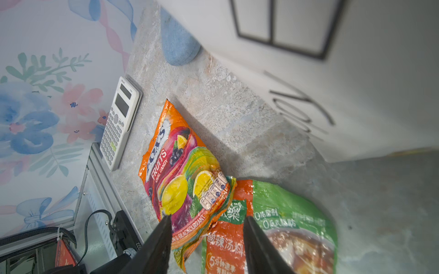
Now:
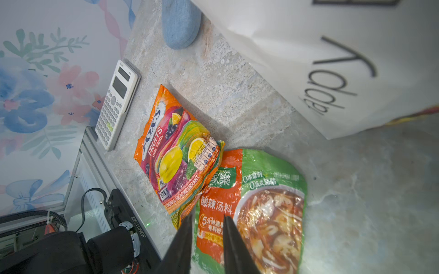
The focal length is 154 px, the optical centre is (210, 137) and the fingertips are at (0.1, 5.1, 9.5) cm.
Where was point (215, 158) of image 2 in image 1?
[224, 197]
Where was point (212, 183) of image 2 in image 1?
[220, 218]
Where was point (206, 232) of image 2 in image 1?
out of view
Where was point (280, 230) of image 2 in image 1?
out of view
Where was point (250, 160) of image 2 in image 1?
[262, 194]
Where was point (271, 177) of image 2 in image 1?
[290, 218]
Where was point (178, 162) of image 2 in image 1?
[183, 195]
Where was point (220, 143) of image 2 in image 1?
[230, 180]
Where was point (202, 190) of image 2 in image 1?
[208, 230]
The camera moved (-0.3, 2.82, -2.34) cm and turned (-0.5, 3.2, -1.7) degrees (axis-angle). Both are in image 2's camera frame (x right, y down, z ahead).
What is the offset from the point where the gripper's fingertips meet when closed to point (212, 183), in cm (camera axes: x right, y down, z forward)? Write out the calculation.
Match in image 1: (220, 218)
Lens distortion: small
Without the rotation = (220, 218) rotated by (0.5, -3.2, 1.7) degrees = (209, 216)
Parallax in y = 216 - 183 = 33 px
Pixels from centre = 216 - 137 = 79 px
Depth = (focal length × move down - pixels from centre × move ahead) / parallax = (154 × 2.82 - 79 × (-2.34)) / 33 = (434.28 - (-184.86)) / 33 = 619.14 / 33 = 18.8 cm
Right of the camera ≈ 0.3 cm
Down from the camera ≈ 5.3 cm
From the fingertips = (right, down, depth) - fingertips = (0.3, 5.3, 18.8) - (0.1, 5.1, 9.5) = (0.2, 0.2, 9.3) cm
Would closing now pinch that exact spot? no
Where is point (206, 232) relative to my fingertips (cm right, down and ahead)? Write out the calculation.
Match in image 1: out of view, so can't triangulate
Depth by eye ≈ 18.9 cm
Right of the camera ≈ -0.4 cm
Down from the camera ≈ 11.0 cm
From the fingertips = (right, down, depth) - fingertips = (-0.4, 11.0, 18.9) - (0.1, 5.1, 9.5) = (-0.5, 5.9, 9.4) cm
Would closing now pinch that exact spot? no
